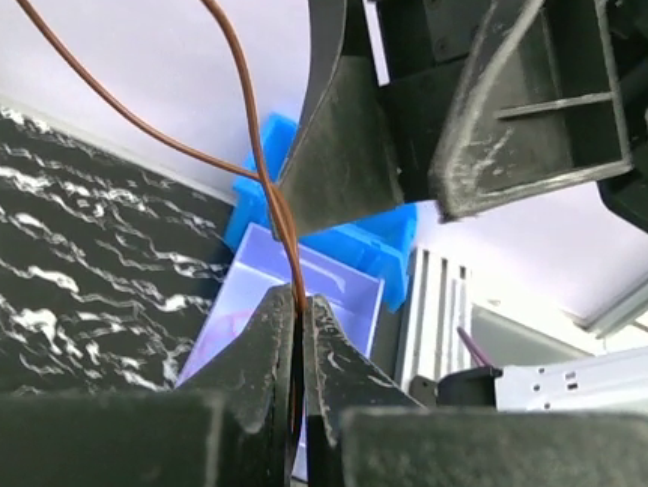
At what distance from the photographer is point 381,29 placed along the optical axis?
0.247 metres

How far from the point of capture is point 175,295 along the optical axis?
655mm

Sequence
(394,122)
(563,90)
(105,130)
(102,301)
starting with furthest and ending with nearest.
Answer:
(105,130), (102,301), (394,122), (563,90)

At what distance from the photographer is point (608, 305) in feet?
2.852

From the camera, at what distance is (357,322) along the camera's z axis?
0.385 ft

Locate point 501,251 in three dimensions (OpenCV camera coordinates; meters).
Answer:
(0.251, 0.012, 0.836)

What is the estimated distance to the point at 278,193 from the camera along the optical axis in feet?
0.610

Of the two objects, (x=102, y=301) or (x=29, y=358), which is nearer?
(x=29, y=358)

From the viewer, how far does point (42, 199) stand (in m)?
0.668

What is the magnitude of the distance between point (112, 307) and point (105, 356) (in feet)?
0.193

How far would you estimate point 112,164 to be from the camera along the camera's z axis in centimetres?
74.0

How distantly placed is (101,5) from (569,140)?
647 mm

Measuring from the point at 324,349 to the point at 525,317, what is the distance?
0.799 meters

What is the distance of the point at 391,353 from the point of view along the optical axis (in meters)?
0.100

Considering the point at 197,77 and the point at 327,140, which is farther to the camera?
the point at 197,77

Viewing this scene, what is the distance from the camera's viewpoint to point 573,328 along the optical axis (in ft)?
2.850

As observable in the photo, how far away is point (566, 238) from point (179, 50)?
0.562m

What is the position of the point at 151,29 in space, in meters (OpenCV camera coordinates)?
(-0.207, -0.257, 0.689)

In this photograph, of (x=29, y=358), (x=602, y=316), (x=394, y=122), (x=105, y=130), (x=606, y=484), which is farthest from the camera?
(x=602, y=316)

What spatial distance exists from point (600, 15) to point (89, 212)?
61.9cm

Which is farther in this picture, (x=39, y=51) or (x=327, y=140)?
(x=39, y=51)

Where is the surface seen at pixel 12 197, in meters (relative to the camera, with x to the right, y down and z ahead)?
(-0.355, -0.052, 0.655)

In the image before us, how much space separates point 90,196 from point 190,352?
235 millimetres
